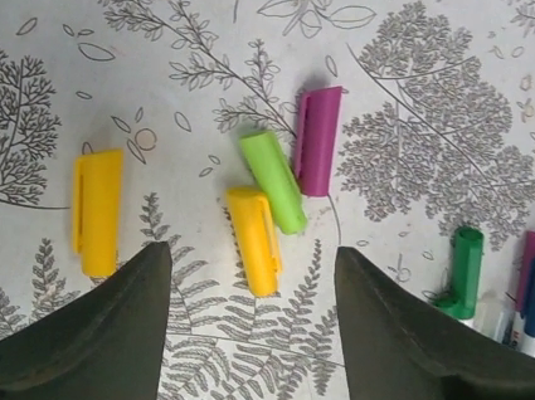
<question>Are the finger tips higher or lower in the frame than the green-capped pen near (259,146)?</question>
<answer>lower</answer>
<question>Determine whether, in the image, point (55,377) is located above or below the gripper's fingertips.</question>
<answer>below</answer>
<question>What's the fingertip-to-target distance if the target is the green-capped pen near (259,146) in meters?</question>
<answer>0.052 m</answer>
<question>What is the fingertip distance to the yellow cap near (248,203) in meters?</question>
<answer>0.045 m</answer>
